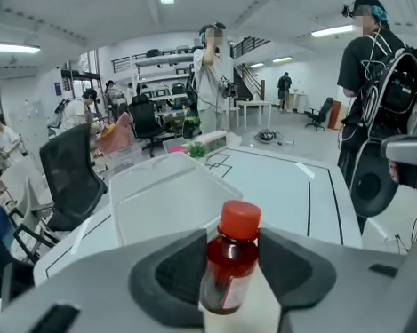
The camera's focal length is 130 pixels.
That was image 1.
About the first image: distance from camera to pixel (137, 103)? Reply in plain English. Looking through the camera, pixel (137, 103) is about 2.387 m away.
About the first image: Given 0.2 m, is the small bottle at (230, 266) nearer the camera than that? Yes.
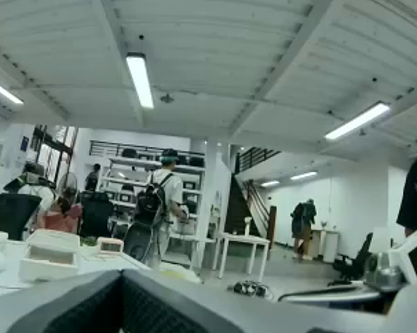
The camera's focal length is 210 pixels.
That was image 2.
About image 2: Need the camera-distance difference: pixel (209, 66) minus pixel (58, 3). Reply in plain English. Relative to the camera, pixel (209, 66) is deeper than pixel (58, 3) by 1.267 m.
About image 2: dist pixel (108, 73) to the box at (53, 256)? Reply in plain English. The vector from pixel (108, 73) to the box at (53, 256) has a length of 2.868 m.
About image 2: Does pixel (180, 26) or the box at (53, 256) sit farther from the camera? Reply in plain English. Seen from the camera, of pixel (180, 26) and the box at (53, 256) the further one is pixel (180, 26).
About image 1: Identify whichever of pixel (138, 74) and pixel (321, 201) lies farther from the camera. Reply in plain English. Between pixel (138, 74) and pixel (321, 201), the one lying at greater depth is pixel (138, 74).
